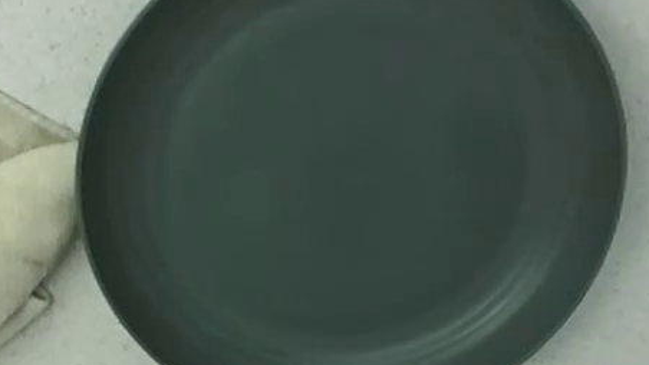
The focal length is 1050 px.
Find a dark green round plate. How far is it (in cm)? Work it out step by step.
Pixel: (355, 138)
Endpoints: (79, 168), (623, 168)
Span in the image = 623 - 79 = 544 px
Real span: about 25.4 cm
Distance from the camera = focal length * real span / span in the image = 1050 * 25.4 / 544 = 49.0 cm
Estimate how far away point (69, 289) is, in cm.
53.0
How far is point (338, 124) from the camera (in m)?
0.49
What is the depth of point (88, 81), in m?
0.48
